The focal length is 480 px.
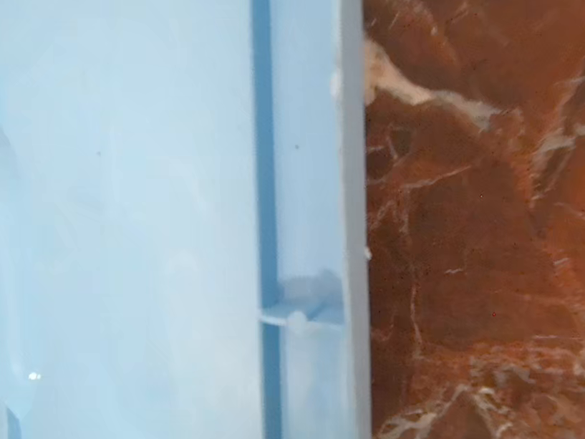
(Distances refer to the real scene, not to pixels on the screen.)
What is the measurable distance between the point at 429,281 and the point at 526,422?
6.4cm

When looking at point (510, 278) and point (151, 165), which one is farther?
point (510, 278)

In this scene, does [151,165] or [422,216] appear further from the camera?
[422,216]

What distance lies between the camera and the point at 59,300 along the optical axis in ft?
0.511

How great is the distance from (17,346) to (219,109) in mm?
107

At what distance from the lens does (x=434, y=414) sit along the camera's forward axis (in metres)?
0.181

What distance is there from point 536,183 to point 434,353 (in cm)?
7.3

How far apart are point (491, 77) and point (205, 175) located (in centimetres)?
12.0

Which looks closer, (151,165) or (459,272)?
(151,165)

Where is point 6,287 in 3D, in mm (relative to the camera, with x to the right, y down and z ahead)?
(-90, 21, 169)

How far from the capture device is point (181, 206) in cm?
12.7

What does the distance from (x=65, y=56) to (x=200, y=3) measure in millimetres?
48

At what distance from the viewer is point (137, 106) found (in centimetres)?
13.2

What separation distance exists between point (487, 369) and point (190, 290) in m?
0.120

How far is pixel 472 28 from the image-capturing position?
0.181 metres

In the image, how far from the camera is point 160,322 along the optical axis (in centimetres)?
13.5

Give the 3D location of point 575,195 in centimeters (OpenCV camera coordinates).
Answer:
(10.9, -0.8, 17.3)

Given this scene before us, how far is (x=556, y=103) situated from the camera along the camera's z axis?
0.575 feet

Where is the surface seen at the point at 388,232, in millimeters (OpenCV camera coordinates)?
(38, 5, 185)

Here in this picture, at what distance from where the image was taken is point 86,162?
0.144 metres

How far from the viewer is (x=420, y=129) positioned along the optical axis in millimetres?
184
